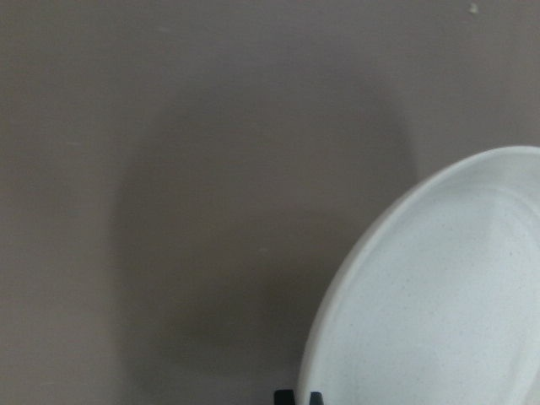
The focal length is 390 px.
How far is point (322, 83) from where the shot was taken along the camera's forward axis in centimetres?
20.3

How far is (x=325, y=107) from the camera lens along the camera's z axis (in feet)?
0.675

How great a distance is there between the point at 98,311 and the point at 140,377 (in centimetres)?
4.0

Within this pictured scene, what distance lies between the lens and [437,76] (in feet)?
0.798

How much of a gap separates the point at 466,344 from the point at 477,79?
17.3cm

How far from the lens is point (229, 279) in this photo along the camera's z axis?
0.197 metres

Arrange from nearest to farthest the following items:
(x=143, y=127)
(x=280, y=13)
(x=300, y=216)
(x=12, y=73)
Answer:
(x=12, y=73) < (x=143, y=127) < (x=280, y=13) < (x=300, y=216)

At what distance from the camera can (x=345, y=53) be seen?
20.6cm

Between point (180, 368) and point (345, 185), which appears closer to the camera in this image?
point (180, 368)

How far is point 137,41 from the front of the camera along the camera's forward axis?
6.12 inches

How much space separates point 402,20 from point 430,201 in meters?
0.111

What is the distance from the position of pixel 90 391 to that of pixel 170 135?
0.388 ft

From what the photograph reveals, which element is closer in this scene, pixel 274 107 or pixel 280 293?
pixel 274 107

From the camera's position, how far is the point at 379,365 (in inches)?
6.99

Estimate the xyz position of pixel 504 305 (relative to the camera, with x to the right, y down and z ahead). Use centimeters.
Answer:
(12.2, 5.2, 20.4)

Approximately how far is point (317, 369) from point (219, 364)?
0.201 feet

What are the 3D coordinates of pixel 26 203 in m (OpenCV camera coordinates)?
(-0.091, 0.000, 0.147)

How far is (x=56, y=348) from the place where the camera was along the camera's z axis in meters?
0.162

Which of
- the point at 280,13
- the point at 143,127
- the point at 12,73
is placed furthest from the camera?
the point at 280,13

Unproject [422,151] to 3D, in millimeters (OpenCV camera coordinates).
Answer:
(96, -34, 249)

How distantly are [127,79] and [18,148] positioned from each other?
48 mm

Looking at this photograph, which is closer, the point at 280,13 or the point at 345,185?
the point at 280,13

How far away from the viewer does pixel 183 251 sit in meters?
0.182
